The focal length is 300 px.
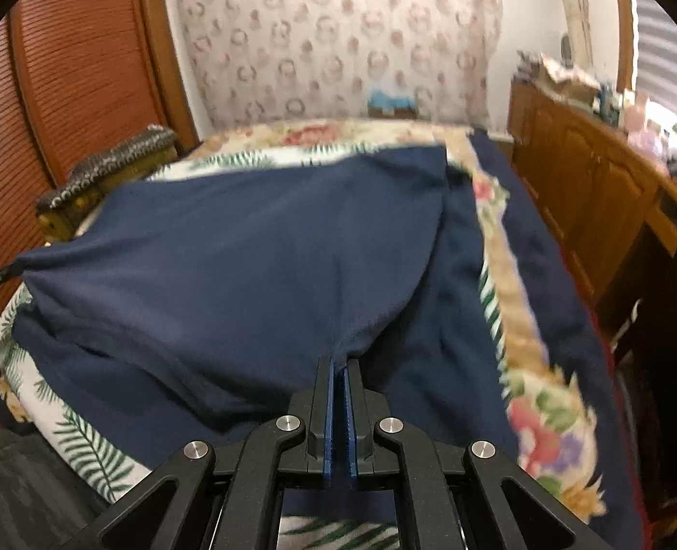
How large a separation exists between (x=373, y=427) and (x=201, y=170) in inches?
18.32

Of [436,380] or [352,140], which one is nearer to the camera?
[436,380]

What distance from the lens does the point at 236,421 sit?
0.133 meters

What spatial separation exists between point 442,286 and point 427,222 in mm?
50

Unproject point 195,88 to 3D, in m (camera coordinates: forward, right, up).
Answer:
(1.821, -1.115, 1.494)

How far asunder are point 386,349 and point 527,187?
1.929 m

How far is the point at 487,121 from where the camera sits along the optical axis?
5.678 feet

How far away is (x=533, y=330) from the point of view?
0.435 metres

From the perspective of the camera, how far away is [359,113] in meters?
1.905

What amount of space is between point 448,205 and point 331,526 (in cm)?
24.0

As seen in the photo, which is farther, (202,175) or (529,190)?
(529,190)

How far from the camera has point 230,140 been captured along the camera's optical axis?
1312mm

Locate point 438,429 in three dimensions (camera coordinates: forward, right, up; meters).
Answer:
(0.131, 0.051, -0.077)

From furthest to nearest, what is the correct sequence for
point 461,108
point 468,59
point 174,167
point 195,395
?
point 461,108 → point 468,59 → point 174,167 → point 195,395

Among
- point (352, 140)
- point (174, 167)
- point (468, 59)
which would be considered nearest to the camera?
point (174, 167)

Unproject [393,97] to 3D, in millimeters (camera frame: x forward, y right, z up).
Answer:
(1752, 374, 1214)

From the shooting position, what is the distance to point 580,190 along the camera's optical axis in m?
0.968

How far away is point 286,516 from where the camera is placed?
105mm

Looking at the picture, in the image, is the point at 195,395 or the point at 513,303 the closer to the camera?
the point at 195,395

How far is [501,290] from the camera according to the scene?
0.508 metres

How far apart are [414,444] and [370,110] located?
205.2 centimetres

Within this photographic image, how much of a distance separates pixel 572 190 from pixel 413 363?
1452 millimetres

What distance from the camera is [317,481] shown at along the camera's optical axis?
62 millimetres
